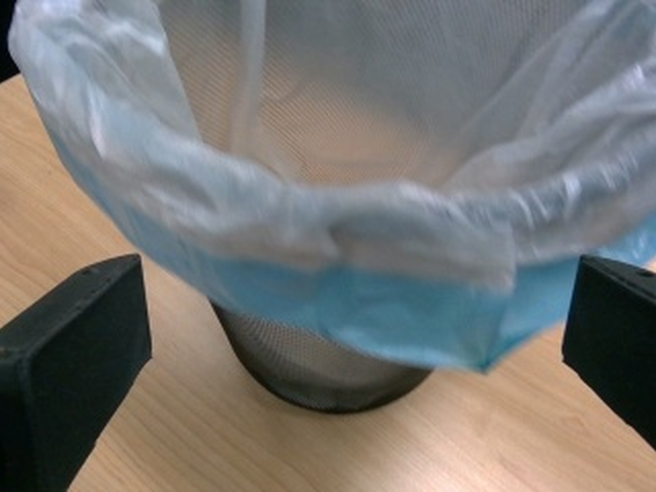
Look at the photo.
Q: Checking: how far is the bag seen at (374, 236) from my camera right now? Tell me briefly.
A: 10.8 centimeters.
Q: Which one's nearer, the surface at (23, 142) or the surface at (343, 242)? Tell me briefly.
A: It looks like the surface at (343, 242) is nearer.
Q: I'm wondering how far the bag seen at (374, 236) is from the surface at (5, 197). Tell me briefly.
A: I get 48.1 centimeters.
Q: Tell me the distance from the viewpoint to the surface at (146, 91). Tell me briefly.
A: That's 17.1 centimeters.
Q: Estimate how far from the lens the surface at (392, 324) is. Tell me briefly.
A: The surface at (392, 324) sits about 12.0 centimeters away.
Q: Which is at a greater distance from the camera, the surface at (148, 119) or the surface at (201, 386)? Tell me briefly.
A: The surface at (201, 386) is the more distant one.
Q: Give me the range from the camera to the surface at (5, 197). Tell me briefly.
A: Maybe 44.3 centimeters.
